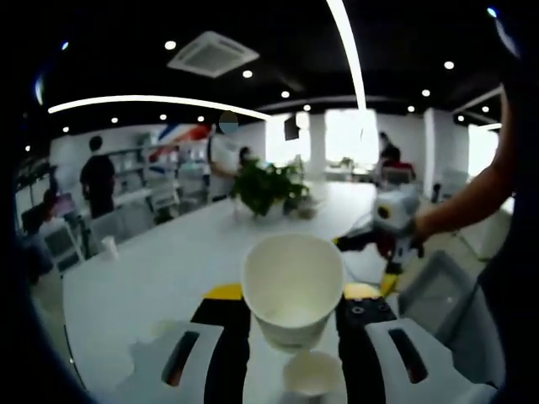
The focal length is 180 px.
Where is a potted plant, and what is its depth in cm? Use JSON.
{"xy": [266, 187], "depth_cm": 76.9}
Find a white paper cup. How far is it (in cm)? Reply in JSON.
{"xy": [292, 278], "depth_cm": 11.4}
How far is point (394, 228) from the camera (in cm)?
28.3
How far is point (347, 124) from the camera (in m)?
4.762
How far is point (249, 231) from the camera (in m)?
0.815
